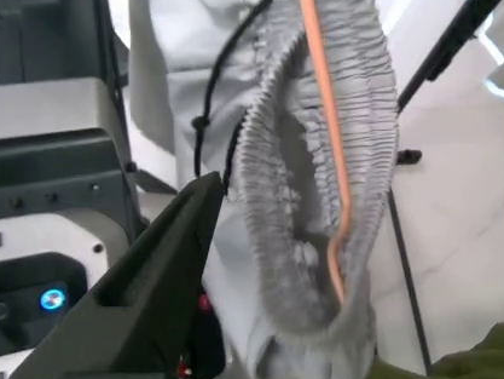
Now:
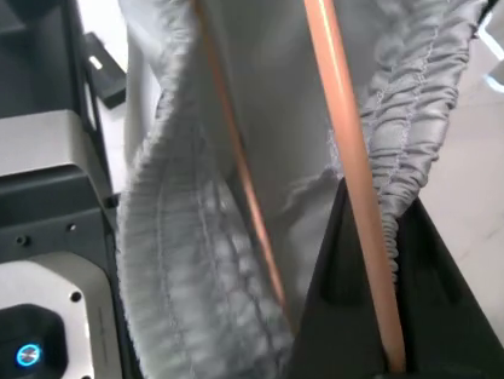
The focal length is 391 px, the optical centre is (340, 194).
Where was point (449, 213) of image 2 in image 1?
[442, 209]
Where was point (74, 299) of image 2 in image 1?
[96, 250]
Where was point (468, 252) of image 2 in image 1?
[459, 248]
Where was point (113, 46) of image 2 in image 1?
[121, 29]
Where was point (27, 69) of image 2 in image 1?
[58, 39]
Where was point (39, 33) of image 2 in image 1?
[70, 7]
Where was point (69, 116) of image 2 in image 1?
[96, 84]
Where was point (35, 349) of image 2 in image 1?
[59, 294]
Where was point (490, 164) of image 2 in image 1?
[484, 164]
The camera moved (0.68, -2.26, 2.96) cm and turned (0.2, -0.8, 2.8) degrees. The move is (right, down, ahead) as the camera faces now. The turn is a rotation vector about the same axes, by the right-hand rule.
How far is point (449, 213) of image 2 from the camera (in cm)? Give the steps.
Match in image 1: (442, 209)
Lens distortion: small
Corrected for the turn = (442, 209) rotated by (-0.2, 0.8, -2.8) degrees = (449, 205)
Disparity in y = 205 - 213 = -8 px, too small to triangulate
Depth by eye ≈ 121.2 cm
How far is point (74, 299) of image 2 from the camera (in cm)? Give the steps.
Match in image 1: (96, 250)
Lens distortion: small
Corrected for the turn = (96, 250) rotated by (-0.2, 0.8, -2.8) degrees = (106, 263)
Disparity in y = 263 - 299 = -36 px
Pixels from centre = 263 - 194 = 69 px
Depth = (focal length × move down - pixels from centre × move ahead) / disparity = (391 × (-2.26) - 69 × 2.96) / (-36) = (-883.66 - 204.24) / (-36) = -1087.9 / (-36) = 30.2 cm
